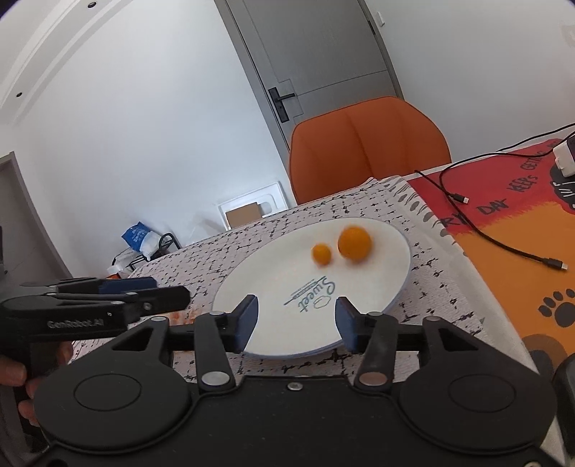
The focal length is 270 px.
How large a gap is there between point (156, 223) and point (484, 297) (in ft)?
7.141

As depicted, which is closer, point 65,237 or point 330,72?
point 330,72

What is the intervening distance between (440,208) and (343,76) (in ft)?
4.756

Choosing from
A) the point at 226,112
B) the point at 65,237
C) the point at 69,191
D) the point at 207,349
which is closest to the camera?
the point at 207,349

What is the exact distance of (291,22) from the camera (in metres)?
1.275

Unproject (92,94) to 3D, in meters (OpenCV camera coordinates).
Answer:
(-1.612, -1.139, 1.449)

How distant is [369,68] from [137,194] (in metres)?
1.905

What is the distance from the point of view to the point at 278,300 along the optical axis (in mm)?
291

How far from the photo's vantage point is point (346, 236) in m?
0.276

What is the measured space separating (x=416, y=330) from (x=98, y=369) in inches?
3.93

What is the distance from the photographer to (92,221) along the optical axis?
1936 millimetres

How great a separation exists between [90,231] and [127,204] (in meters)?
0.600

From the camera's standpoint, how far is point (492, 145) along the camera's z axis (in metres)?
0.763

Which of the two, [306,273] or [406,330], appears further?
[306,273]

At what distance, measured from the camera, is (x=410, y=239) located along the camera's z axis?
298mm

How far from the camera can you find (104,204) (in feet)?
6.137

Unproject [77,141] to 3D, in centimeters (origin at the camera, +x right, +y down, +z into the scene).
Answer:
(-184.7, -81.4, 161.0)

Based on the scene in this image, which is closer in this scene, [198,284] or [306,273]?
[306,273]

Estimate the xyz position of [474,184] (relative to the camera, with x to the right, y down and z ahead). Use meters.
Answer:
(0.293, -0.085, 0.360)

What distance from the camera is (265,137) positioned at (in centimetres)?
163.4

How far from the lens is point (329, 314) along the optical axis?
0.243 meters

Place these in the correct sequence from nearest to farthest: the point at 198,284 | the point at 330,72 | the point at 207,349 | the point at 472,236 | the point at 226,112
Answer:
the point at 207,349
the point at 472,236
the point at 198,284
the point at 330,72
the point at 226,112

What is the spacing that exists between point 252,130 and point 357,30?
960mm
